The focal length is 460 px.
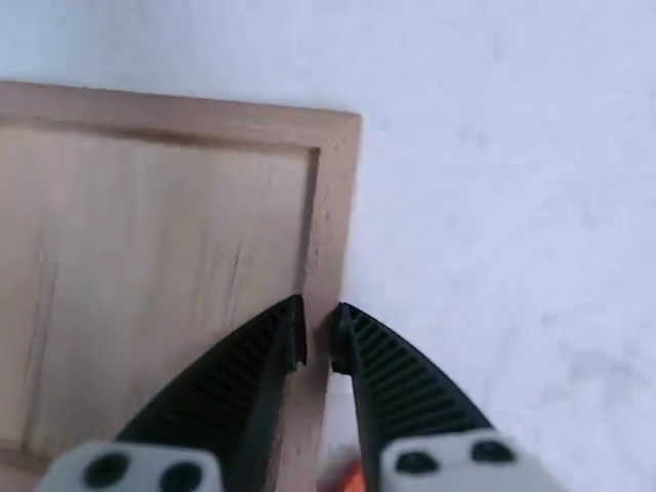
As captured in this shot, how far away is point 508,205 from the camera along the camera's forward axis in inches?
5.00

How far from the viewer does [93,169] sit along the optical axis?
133mm

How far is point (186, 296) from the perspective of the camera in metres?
0.13

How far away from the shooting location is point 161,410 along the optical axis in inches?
3.37

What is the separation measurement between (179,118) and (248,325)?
6.1 centimetres

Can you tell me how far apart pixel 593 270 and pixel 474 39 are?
0.232ft

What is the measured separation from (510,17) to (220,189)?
92mm

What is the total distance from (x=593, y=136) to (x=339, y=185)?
0.227 feet

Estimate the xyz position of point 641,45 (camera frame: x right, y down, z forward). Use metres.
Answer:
(0.081, -0.053, 0.123)

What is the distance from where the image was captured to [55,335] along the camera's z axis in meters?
0.14

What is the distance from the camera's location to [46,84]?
136mm

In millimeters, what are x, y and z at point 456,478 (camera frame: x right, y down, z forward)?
(18, 36, 72)

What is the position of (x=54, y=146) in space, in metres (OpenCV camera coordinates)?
(-0.082, -0.029, 0.134)

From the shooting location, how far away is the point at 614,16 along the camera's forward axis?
123mm

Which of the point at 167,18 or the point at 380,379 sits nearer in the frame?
the point at 380,379

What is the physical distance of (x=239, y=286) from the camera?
131mm

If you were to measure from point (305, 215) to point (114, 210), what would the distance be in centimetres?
5.6

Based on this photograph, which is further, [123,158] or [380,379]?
[123,158]

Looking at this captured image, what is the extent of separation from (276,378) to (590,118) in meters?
0.11

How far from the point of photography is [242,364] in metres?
0.10

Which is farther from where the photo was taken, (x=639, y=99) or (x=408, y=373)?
(x=639, y=99)
